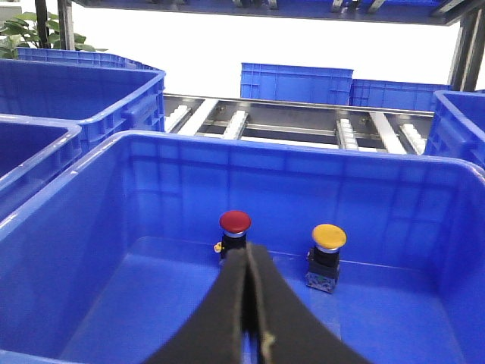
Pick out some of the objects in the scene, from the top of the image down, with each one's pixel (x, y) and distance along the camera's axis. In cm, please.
blue plastic bin: [83, 58], 137.0 cm
blue plastic bin: [269, 82], 122.7 cm
blue plastic bin: [405, 95], 137.4 cm
blue plastic bin: [104, 102], 77.5 cm
metal rack: [294, 123], 106.9 cm
blue plastic bin: [458, 130], 54.7 cm
blue plastic bin: [33, 152], 48.1 cm
red push button: [234, 221], 43.5 cm
blue plastic bin: [107, 262], 43.7 cm

